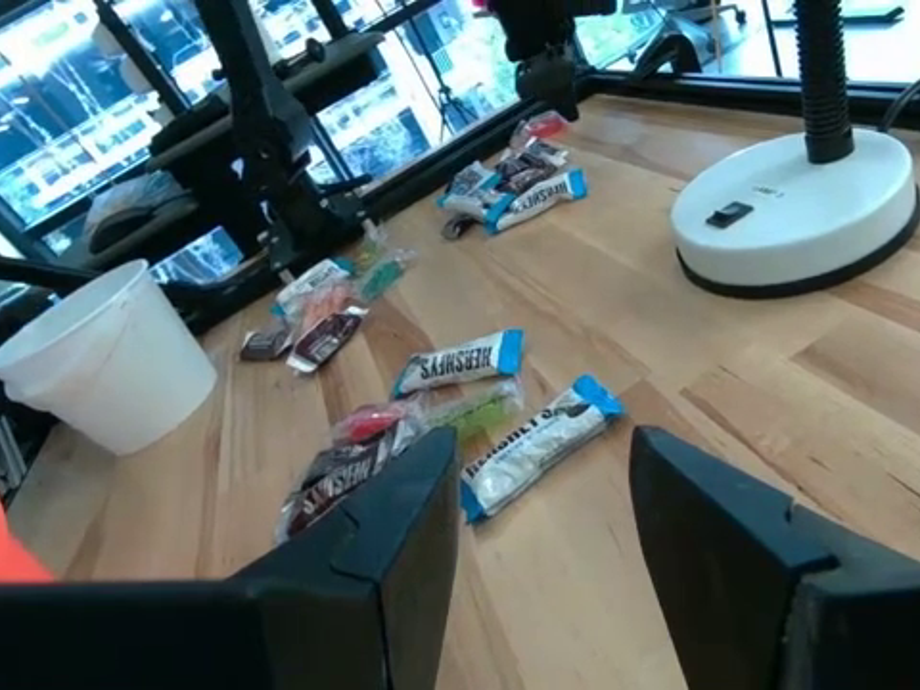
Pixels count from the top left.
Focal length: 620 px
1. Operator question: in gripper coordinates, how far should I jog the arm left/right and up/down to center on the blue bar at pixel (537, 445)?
0.011 metres right; 0.092 metres down
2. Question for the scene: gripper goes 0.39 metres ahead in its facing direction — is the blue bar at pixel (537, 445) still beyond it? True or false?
False
